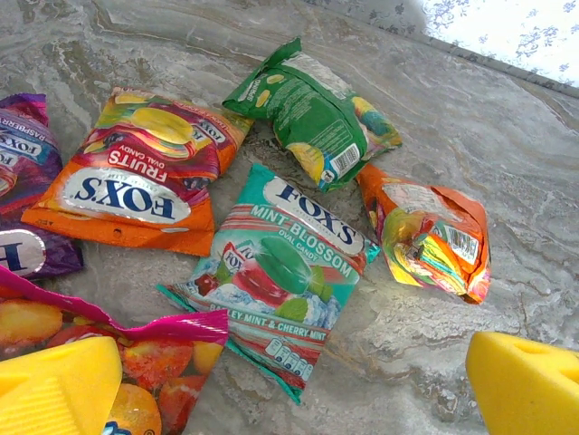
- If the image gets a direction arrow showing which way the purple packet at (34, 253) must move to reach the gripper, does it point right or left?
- Right
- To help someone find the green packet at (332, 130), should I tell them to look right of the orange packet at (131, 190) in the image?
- Yes
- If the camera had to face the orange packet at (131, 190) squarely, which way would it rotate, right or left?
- Left
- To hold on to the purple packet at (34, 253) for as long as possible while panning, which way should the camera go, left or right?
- Left
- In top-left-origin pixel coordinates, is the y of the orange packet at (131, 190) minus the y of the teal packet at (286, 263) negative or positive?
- Negative
